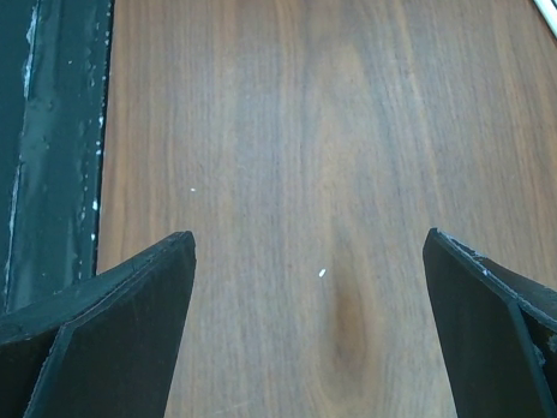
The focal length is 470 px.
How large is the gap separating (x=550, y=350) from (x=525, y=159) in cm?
28.9

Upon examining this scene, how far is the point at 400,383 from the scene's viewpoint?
304 millimetres

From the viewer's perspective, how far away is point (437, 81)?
0.339m

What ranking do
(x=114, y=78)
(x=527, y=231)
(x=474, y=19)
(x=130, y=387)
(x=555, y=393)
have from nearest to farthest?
(x=555, y=393) < (x=130, y=387) < (x=527, y=231) < (x=474, y=19) < (x=114, y=78)

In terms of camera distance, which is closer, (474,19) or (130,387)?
(130,387)

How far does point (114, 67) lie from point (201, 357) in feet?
0.760

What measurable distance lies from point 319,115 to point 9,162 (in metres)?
0.237

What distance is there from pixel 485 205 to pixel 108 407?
287 mm

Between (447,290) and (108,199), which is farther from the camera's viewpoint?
(108,199)

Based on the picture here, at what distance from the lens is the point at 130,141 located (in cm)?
36.4

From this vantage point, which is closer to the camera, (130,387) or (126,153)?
(130,387)

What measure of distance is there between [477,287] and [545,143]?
0.271m

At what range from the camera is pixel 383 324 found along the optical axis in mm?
312

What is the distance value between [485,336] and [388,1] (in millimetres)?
326

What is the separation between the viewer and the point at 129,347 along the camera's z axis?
0.102 m

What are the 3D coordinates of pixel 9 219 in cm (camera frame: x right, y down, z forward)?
(-19.6, 0.7, 35.8)

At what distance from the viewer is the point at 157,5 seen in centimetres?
38.5

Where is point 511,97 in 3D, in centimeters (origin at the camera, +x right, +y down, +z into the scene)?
(17.0, -8.1, 32.8)

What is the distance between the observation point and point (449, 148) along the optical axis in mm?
328

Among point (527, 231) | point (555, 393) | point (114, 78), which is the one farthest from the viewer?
point (114, 78)

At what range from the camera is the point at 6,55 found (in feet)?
1.268

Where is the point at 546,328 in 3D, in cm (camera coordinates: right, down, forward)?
(4.2, 1.9, 7.2)

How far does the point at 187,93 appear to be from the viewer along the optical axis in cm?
36.5
